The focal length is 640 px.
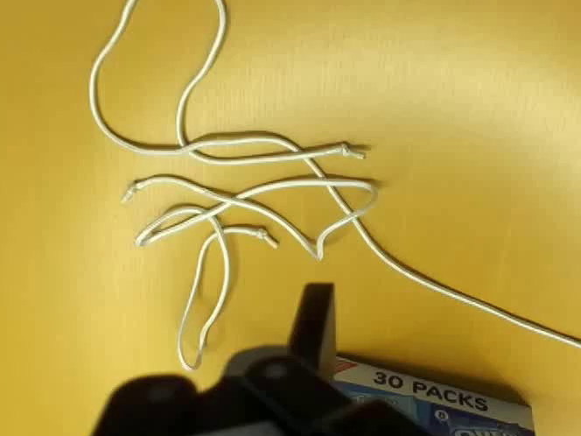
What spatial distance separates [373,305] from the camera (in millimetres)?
694

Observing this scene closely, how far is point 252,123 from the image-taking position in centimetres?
64.3

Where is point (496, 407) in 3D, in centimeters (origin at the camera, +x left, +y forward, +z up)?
(-22.5, 67.8, -20.8)

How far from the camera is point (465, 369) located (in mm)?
695

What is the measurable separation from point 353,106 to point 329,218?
12.3cm

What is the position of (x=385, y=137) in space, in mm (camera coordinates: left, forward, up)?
(-91, 608, 77)

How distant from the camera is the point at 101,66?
66.7 cm

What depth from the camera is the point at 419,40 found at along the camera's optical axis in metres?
0.56

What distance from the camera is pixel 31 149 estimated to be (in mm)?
735

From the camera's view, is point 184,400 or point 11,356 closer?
point 184,400

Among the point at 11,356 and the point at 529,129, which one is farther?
the point at 11,356

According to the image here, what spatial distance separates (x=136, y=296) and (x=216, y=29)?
0.33 m

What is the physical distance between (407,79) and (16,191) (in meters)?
0.46

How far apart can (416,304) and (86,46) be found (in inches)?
16.53

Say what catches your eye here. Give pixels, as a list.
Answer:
- white ropes (302,182)

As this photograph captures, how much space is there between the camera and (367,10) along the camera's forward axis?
563mm

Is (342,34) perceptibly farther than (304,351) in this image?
Yes

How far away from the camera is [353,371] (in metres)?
0.70
